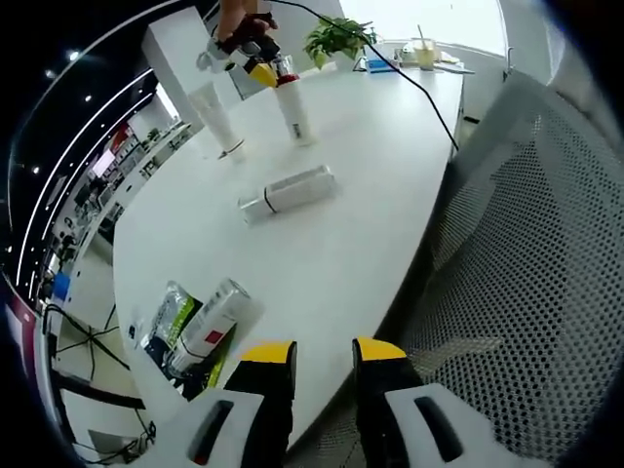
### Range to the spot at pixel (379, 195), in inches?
8.6

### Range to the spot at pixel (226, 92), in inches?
79.3

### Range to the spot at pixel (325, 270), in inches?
7.4

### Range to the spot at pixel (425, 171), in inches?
8.7

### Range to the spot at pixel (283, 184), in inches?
9.1

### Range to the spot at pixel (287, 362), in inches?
3.3

